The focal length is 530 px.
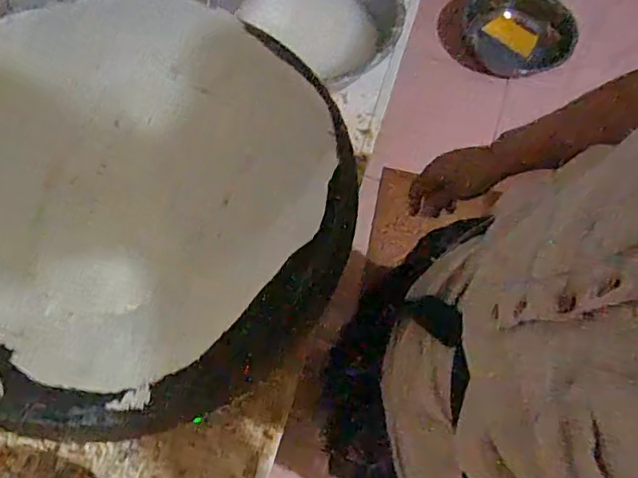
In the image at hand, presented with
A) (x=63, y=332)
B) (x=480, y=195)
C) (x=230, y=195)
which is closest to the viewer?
(x=63, y=332)

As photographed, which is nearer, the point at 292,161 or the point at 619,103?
the point at 619,103

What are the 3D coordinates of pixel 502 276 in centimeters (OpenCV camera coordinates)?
(13.2, 2.6, 40.6)

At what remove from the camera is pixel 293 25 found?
1033mm

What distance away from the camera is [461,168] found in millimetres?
708

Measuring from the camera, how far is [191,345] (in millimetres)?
523

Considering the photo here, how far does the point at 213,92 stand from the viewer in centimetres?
62.6

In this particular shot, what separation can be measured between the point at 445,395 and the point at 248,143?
351 mm

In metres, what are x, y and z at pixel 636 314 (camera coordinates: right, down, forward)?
(0.141, 0.033, 0.257)

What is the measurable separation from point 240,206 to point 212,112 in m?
0.122

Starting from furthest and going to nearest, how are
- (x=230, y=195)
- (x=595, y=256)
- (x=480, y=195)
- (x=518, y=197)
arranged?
(x=480, y=195) → (x=230, y=195) → (x=518, y=197) → (x=595, y=256)

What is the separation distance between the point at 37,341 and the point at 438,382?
0.377m

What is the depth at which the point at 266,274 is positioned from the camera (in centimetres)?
58.2

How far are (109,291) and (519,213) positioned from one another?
400 millimetres

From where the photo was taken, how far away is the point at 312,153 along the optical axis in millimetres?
629

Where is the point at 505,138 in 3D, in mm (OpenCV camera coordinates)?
(221, -123, 658)

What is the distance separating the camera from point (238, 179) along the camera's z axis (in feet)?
2.068

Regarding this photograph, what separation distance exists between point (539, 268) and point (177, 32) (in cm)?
49.8

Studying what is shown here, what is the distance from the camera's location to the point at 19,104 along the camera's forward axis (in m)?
0.613

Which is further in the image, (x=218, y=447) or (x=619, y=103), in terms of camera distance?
(x=218, y=447)

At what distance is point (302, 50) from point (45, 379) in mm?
823

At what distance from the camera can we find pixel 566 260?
1.048ft

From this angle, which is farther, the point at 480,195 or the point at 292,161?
the point at 480,195
